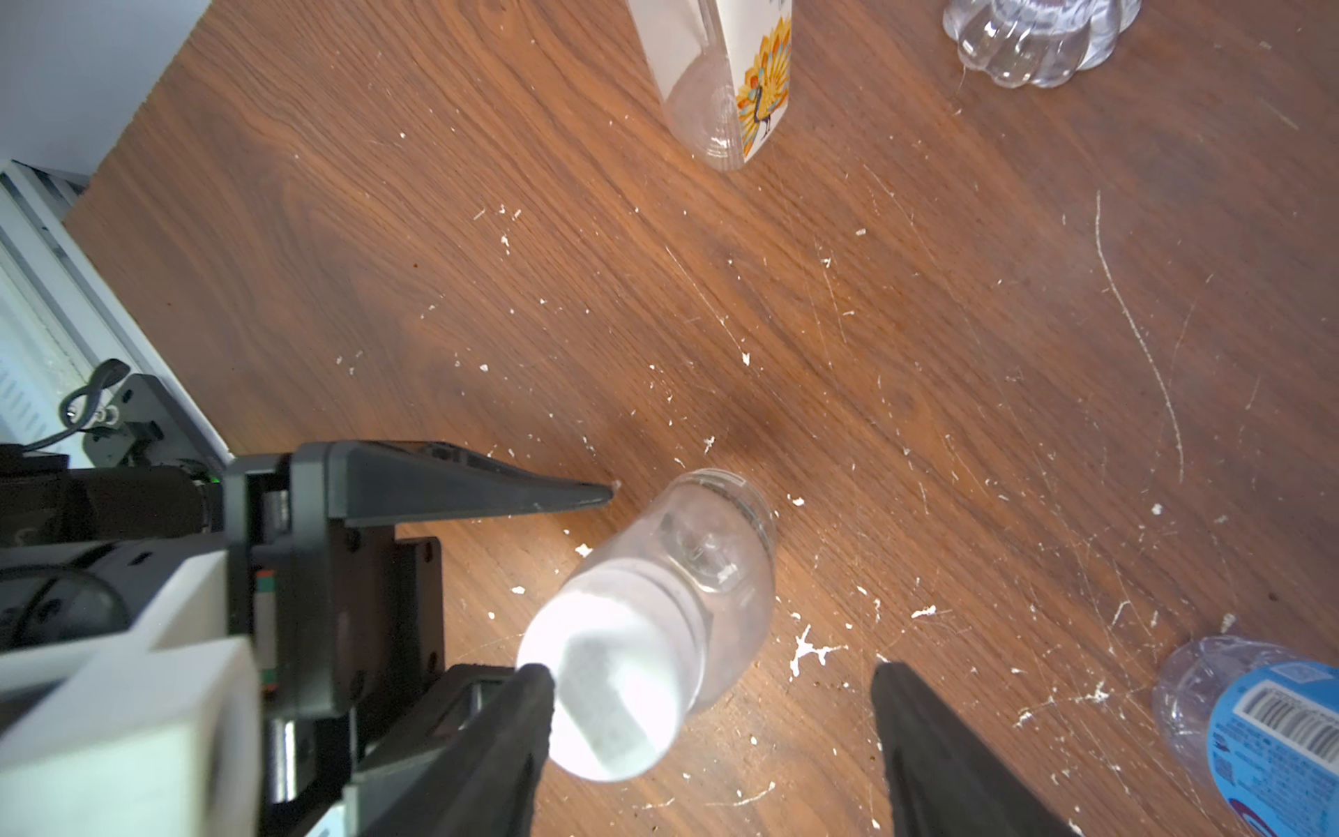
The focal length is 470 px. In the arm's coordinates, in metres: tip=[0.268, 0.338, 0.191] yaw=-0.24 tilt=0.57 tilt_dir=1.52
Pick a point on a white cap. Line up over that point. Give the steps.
White cap: at (611, 637)
Going straight down, the gripper lands at: (700, 669)
Error right in the image ≈ -0.020 m
Error up in the image ≈ 0.006 m
Image right, in the arm's axes = (cos(yaw), sin(yaw)) = (cos(-0.24), sin(-0.24)) = (0.971, -0.238)
Image up, in the arm's axes = (-sin(yaw), cos(yaw)) = (0.238, 0.971)
Move = error right × image right + error up × image up = -0.020 × (0.971, -0.238) + 0.006 × (0.238, 0.971) = (-0.018, 0.011) m
Goal = tip + move = (0.268, 0.338) + (-0.018, 0.011) = (0.250, 0.349) m
Length of the move = √((-0.018)² + 0.011²) = 0.021 m
Lined up before moving (within 0.02 m)? 0.021 ≥ 0.02, so no
